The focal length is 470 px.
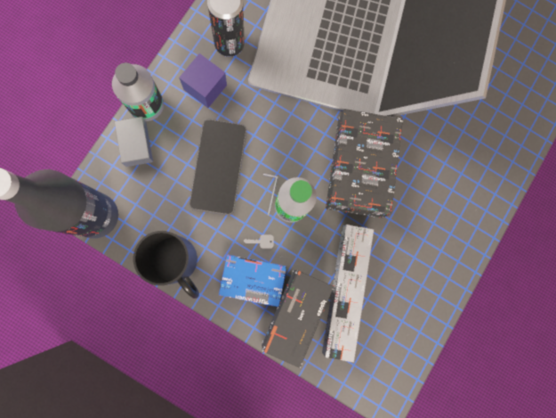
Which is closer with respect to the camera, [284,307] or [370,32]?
[284,307]

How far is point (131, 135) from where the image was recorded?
2.481ft

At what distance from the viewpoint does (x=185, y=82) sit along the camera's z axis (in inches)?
29.54

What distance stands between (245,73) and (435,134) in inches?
13.78

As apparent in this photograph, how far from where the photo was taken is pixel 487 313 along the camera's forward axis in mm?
1474

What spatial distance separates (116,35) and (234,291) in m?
1.143

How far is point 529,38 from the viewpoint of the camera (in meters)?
0.852

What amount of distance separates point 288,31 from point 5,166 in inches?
42.73

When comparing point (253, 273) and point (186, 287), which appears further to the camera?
point (253, 273)

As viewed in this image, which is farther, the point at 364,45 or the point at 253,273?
the point at 364,45

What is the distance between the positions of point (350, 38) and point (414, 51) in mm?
119

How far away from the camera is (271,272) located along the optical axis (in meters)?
0.745

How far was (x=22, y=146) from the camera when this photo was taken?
145.8 centimetres

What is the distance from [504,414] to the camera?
4.718 feet

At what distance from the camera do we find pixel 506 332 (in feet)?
4.822

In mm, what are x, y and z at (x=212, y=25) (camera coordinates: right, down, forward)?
(-103, -287, 730)

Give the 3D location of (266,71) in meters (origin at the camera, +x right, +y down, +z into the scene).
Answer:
(-0.020, -0.237, 0.804)

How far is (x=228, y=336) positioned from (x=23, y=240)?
69.0cm

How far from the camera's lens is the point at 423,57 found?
2.437ft

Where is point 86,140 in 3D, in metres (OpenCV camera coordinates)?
(-0.604, -0.216, 1.472)

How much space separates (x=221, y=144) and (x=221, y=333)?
80.4cm

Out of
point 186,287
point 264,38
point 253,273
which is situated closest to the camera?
point 186,287

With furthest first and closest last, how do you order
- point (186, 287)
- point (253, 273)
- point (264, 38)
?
point (264, 38) → point (253, 273) → point (186, 287)
